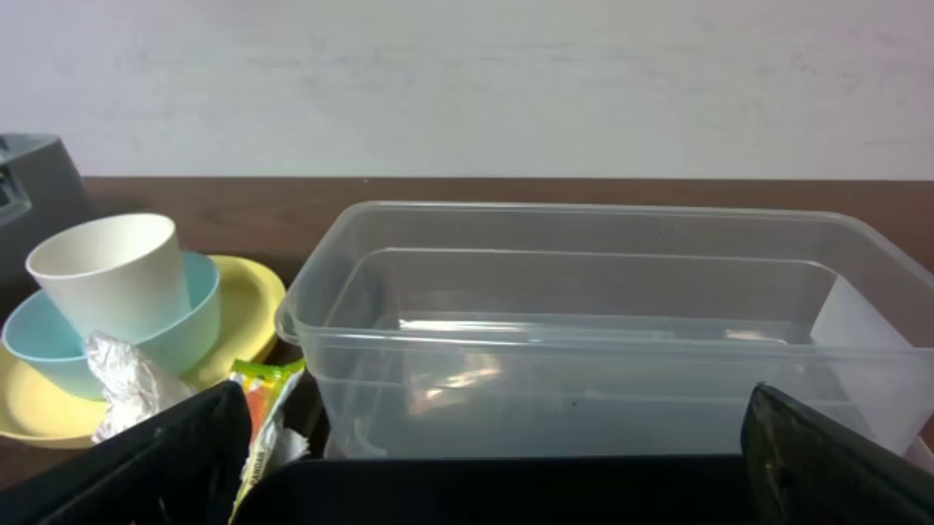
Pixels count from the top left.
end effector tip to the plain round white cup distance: 28.7 centimetres
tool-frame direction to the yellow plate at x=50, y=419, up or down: down
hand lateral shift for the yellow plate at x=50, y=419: 26.1 centimetres left
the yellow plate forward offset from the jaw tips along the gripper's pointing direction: 15.1 centimetres
